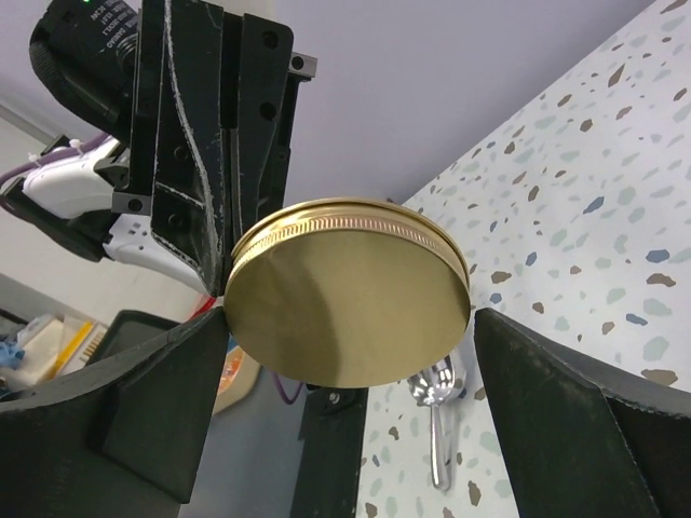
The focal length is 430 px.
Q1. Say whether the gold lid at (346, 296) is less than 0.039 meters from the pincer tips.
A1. Yes

